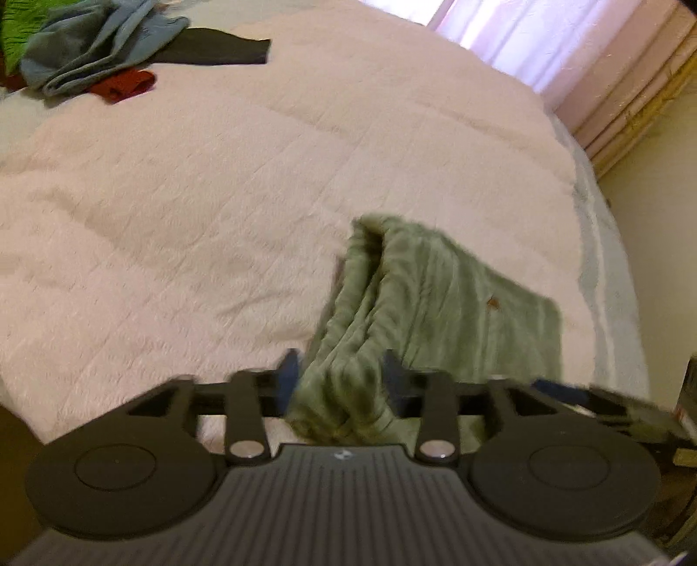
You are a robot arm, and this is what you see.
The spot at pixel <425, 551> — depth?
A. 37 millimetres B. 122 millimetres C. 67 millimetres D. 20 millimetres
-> A.
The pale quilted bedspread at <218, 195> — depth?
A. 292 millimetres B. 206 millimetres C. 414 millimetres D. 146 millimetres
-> A.
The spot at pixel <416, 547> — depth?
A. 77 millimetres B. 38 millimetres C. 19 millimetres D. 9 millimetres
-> B.
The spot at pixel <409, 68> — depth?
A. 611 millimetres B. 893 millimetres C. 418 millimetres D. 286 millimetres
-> A.
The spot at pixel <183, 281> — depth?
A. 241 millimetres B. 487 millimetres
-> A.
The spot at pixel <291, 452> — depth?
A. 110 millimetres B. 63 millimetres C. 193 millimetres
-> B.
